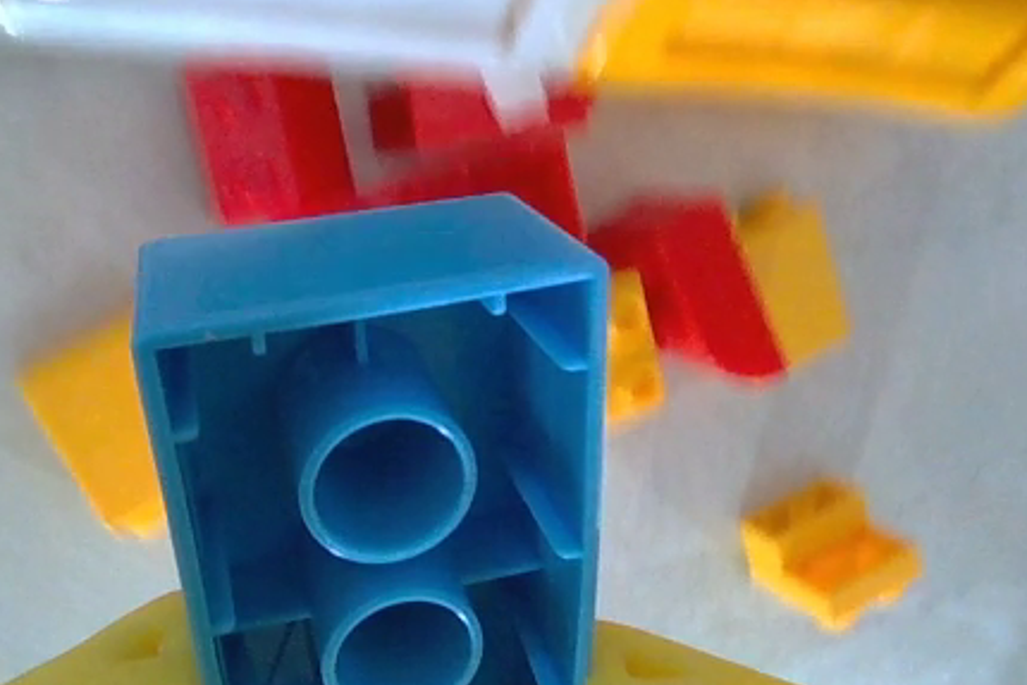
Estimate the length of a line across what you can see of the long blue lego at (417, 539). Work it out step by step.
Actual size ≈ 3.1 cm
Edge pixels: (173, 539), (595, 539)
Size in pixels = 595 − 173 = 422 px
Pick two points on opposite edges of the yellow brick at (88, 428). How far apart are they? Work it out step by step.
Actual size ≈ 3.8 cm
Edge pixels: (72, 342), (106, 523)
Size in pixels = √((106 − 72)² + (523 − 342)²) = 184 px
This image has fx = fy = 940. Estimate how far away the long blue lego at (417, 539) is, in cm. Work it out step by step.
Depth = focal length × actual size ÷ size in pixels = 940 × 3.1 ÷ 422 = 6.9 cm
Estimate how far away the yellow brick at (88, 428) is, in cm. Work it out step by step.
Depth = focal length × actual size ÷ size in pixels = 940 × 3.8 ÷ 184 = 19.4 cm
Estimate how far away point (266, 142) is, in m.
0.179
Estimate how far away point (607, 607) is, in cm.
25.4
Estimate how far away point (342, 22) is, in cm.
16.8
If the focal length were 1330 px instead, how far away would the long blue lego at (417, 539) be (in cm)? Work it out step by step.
Depth = focal length × actual size ÷ size in pixels = 1330 × 3.1 ÷ 422 = 9.8 cm
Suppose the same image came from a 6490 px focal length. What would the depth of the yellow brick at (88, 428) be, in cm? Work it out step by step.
Depth = focal length × actual size ÷ size in pixels = 6490 × 3.8 ÷ 184 = 134.0 cm
